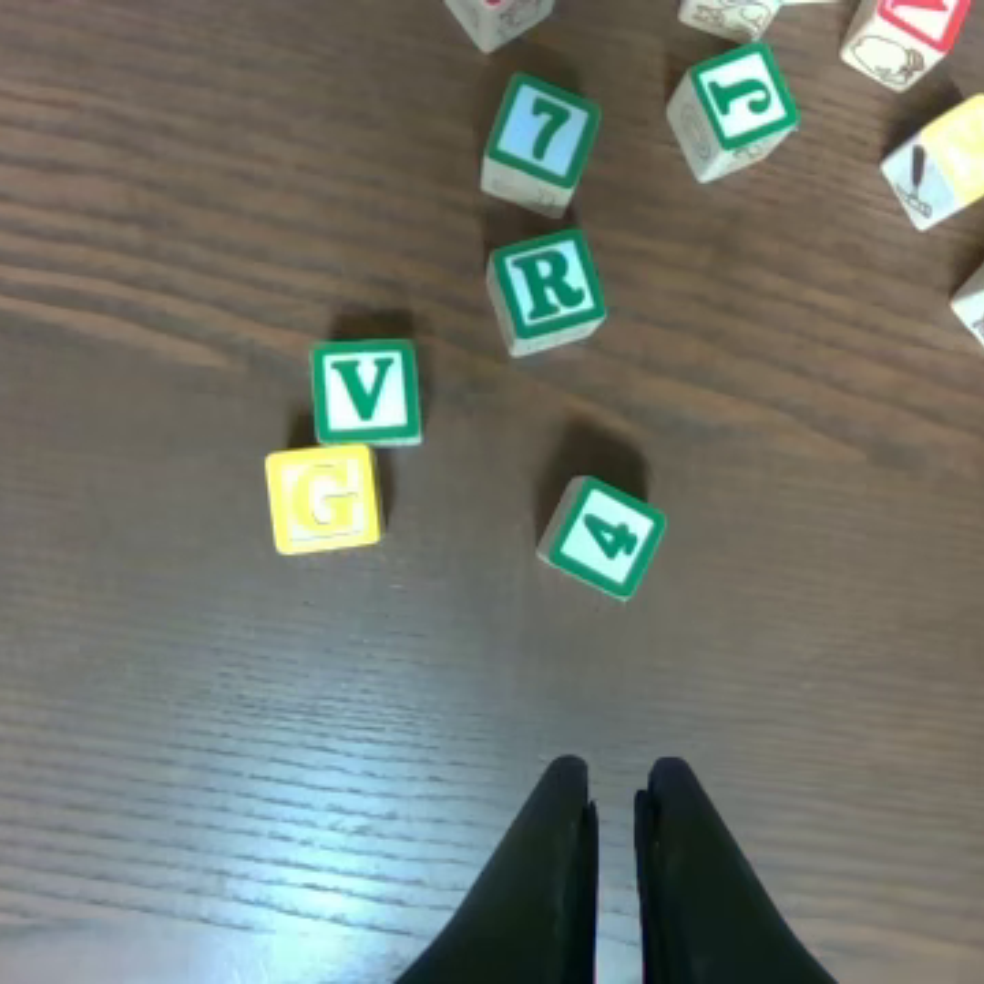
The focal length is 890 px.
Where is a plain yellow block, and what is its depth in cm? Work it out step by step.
Pixel: (321, 476)
Opposite edges: (272, 504), (375, 493)
Size in the image = √((375 − 272)² + (504 − 493)²) = 104 px
Actual size ≈ 3.0 cm
Distance = focal length × actual size / size in the image = 890 × 3.0 / 104 = 25.7 cm
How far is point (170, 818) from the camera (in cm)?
28.3
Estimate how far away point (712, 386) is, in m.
0.317
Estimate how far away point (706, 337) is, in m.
0.317
